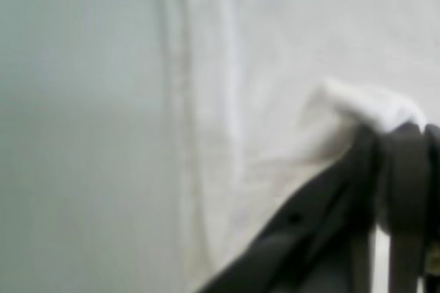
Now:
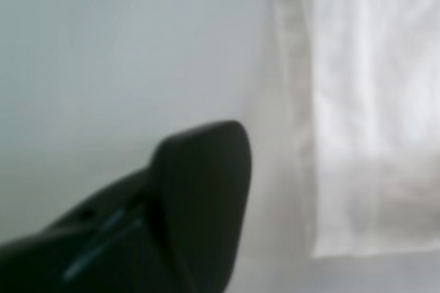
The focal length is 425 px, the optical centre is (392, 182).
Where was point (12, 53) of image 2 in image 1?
[1, 222]
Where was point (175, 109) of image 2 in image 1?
[139, 272]
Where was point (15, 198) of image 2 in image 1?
out of view
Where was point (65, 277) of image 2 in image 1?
on the gripper
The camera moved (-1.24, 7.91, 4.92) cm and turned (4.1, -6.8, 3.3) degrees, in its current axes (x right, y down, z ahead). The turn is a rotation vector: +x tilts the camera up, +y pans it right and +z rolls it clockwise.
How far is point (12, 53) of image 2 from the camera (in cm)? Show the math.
Same point in image 1: (1, 222)
Lens distortion: too large to triangulate
Depth by eye: about 13.5 cm
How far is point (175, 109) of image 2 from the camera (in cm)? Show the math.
Same point in image 1: (139, 272)
Lens distortion: small
Without the rotation = (139, 272) rotated by (-4.1, 6.8, -3.3) degrees = (205, 310)
Disparity in y = 310 - 109 = 201 px
Pixels from centre = 310 - 182 = 128 px
Depth = (focal length * move down - pixels from centre * move ahead) / disparity = (425 * 7.91 - 128 * 4.92) / 201 = (3361.75 - 629.76) / 201 = 2731.99 / 201 = 13.6 cm
